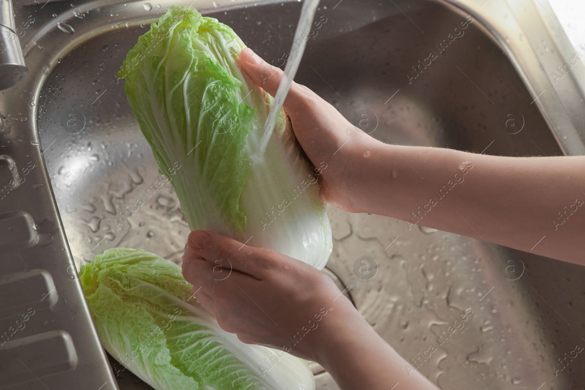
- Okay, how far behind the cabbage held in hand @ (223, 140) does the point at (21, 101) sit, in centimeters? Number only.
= 10.1
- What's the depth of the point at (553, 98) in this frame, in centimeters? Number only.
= 66.8
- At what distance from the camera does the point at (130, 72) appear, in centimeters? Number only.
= 55.1
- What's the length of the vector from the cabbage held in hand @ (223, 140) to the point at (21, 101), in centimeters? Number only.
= 24.5
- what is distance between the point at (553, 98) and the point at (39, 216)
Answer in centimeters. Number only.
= 54.5
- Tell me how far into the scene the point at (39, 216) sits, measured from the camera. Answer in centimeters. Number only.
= 57.0
